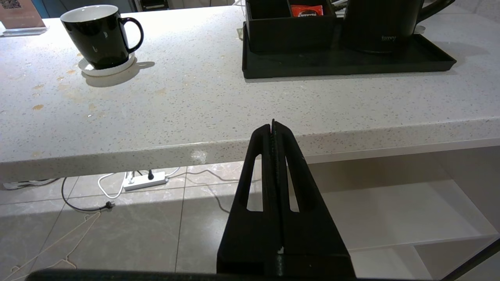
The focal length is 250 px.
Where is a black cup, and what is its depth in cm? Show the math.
Position in the image: (92, 22)
Edges: (77, 49), (125, 17)
Apparent size = √((125 − 77)² + (49 − 17)²) = 58 px
True size ≈ 9.5 cm
Depth = focal length × true size / apparent size = 250 × 9.5 / 58 = 40.9 cm
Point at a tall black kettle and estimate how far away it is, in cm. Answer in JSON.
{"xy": [381, 20], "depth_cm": 43.3}
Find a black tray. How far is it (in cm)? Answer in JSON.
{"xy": [356, 65], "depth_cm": 40.5}
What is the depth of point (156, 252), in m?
1.07
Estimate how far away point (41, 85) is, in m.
0.42
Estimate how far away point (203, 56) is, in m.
0.48
